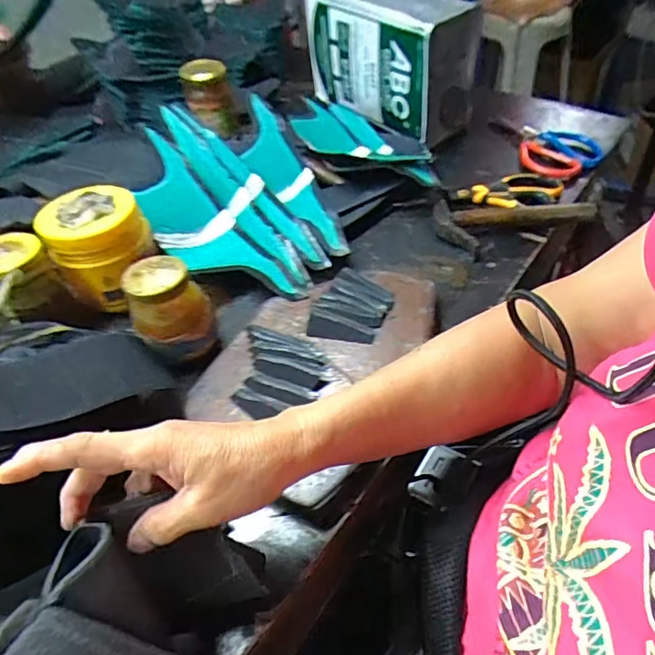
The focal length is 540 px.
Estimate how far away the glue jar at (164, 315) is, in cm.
49.2
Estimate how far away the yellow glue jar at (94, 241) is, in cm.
54.6
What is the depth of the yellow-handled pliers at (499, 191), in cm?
65.3
